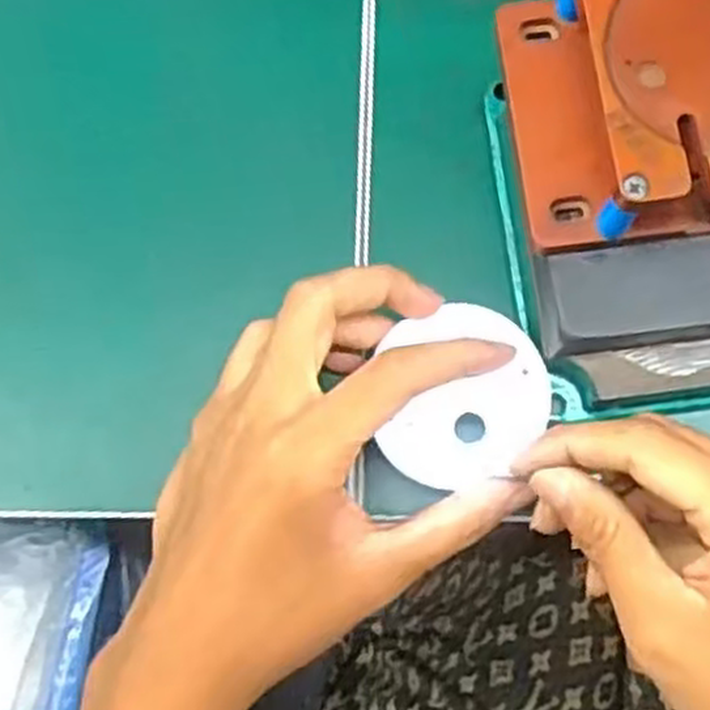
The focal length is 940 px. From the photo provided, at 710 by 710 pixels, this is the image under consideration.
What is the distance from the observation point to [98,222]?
38.6 centimetres

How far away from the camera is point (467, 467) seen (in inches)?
12.71

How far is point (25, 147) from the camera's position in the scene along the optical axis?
391 mm

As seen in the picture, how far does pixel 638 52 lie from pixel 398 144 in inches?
5.04

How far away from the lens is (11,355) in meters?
0.379

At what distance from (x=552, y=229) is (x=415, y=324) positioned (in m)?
0.063

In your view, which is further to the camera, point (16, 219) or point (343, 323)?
point (16, 219)

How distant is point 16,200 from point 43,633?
9.60 inches

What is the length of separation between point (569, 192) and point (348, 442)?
0.105 m

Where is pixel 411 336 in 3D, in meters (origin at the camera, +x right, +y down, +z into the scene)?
(0.020, -0.007, 0.326)

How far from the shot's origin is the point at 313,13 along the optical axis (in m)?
0.387

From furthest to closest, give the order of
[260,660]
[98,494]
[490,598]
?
[490,598], [98,494], [260,660]

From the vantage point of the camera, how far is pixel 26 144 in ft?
1.282

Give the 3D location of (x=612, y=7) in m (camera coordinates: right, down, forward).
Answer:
(0.075, -0.102, 0.262)

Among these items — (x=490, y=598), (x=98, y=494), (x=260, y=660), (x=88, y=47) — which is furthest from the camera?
(x=490, y=598)

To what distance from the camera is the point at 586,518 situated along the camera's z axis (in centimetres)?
29.5

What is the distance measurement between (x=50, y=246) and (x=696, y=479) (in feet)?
0.861

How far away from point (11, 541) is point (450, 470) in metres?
0.305

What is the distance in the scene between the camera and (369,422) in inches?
11.76

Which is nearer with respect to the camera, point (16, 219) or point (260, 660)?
point (260, 660)

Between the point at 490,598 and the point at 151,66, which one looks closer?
the point at 151,66

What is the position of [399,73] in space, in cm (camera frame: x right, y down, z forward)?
(1.8, -11.6, 37.6)

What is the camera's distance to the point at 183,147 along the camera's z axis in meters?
0.386
